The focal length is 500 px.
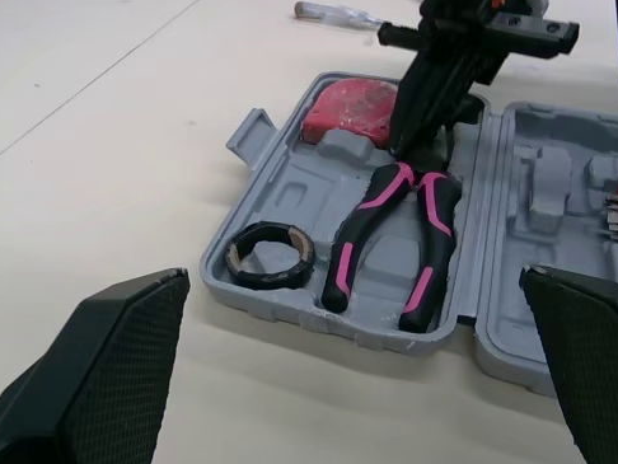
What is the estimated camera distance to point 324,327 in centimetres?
21.7

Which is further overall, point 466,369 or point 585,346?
point 466,369

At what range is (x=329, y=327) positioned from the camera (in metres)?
0.22

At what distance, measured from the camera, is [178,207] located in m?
0.29

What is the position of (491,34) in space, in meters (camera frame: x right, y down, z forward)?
(0.093, -0.101, 0.255)

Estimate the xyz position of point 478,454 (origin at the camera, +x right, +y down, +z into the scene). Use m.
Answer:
(0.064, 0.084, 0.185)

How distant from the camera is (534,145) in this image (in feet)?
1.03

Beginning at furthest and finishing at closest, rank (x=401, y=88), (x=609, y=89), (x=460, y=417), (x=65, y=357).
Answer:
(x=609, y=89)
(x=401, y=88)
(x=460, y=417)
(x=65, y=357)

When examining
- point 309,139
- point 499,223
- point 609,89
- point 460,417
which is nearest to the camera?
point 460,417

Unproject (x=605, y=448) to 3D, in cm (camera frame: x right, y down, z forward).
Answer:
(4.5, 3.3, 7.3)

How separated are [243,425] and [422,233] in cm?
13.1

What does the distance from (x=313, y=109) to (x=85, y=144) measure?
15.7cm

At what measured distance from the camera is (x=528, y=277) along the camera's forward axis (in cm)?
9.8

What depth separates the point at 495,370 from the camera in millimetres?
199

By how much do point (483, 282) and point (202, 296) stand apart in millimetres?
133

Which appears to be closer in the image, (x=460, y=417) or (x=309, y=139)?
(x=460, y=417)

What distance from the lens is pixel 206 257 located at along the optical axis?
235mm

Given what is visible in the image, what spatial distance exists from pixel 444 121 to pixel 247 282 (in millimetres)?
149

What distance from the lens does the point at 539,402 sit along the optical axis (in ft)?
0.65

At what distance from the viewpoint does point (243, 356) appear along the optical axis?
0.22 meters

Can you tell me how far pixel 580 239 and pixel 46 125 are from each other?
0.35 metres

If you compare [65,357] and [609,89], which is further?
[609,89]

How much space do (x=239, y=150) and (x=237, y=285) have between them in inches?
3.12
